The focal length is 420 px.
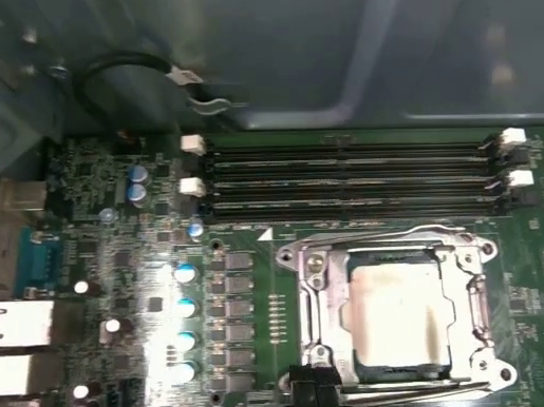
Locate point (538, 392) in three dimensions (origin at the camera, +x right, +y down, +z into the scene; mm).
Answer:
(118, 84, 175)

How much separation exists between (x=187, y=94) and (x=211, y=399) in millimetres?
133

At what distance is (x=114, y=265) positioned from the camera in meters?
0.194

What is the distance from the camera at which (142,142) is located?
0.212m

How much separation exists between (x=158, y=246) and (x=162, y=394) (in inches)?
2.59

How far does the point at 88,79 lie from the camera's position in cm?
16.3

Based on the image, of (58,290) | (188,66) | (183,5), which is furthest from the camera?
(58,290)

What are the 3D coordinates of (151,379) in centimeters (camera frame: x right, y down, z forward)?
(-5.3, 7.7, 18.0)

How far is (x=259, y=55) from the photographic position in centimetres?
16.3

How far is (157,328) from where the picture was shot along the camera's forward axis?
18.6 centimetres

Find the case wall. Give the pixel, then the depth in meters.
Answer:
[267, 31], 0.150 meters

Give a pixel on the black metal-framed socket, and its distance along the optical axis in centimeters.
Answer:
[317, 294], 18.4 centimeters

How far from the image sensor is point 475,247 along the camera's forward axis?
190 millimetres

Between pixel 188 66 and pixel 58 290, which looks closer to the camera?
pixel 188 66

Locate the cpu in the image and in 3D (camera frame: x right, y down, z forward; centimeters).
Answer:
(394, 320), at (5.3, 5.1, 17.7)

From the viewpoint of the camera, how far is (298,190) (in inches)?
7.94

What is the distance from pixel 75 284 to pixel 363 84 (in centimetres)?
15.7

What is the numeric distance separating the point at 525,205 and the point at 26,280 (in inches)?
8.81

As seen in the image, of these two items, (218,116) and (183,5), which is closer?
(183,5)

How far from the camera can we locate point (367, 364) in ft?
0.569
